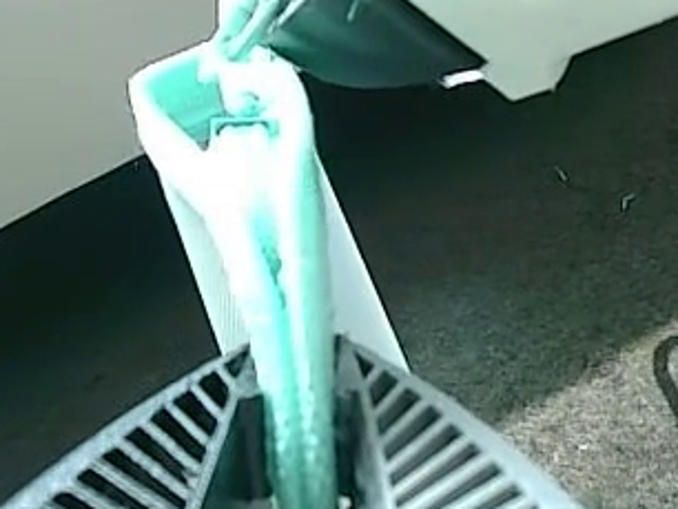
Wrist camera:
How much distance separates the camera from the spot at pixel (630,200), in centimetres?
40.5

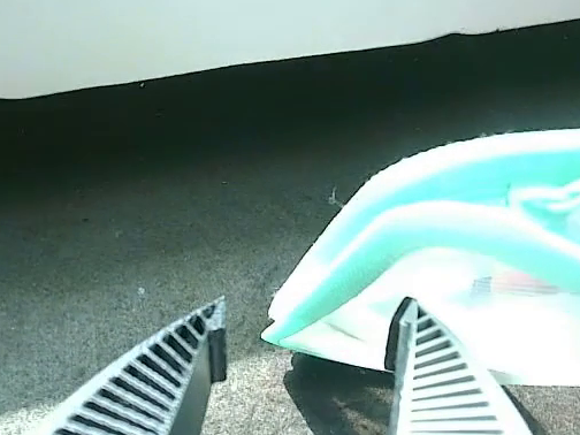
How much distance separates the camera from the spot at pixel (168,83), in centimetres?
45.1

